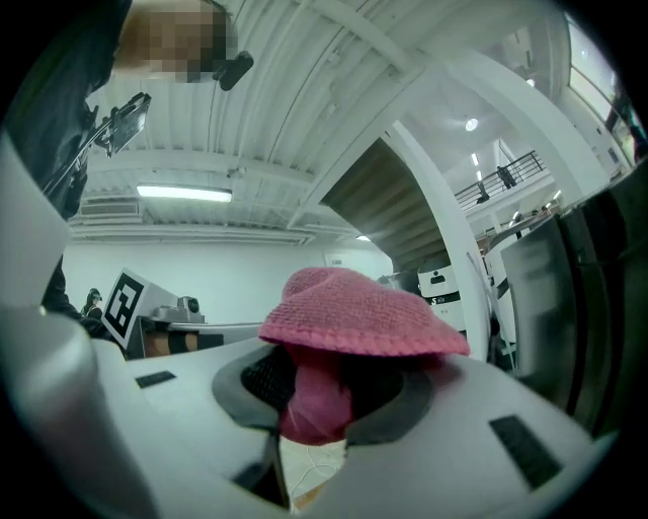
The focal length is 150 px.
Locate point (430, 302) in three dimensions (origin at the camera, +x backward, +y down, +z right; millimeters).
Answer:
(-1535, 529, 1267)

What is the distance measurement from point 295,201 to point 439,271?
7.826ft

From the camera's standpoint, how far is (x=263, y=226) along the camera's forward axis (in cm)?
298.6

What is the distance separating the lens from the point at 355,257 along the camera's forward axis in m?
4.47

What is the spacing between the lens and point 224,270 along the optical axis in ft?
8.26

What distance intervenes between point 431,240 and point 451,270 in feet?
3.85

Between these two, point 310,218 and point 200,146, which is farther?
point 310,218

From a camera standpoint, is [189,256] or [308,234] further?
[308,234]

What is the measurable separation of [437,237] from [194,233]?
4.11m

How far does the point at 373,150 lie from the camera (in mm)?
1603

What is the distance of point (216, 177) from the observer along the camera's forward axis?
166.0 cm

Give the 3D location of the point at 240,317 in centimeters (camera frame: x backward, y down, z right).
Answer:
(-240.7, 106.4, -144.4)

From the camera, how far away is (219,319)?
2.20 meters

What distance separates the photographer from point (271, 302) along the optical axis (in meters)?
2.81

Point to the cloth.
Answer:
[354, 316]

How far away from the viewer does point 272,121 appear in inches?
47.23

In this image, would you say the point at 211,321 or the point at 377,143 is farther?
the point at 211,321

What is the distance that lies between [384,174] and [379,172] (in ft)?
0.25
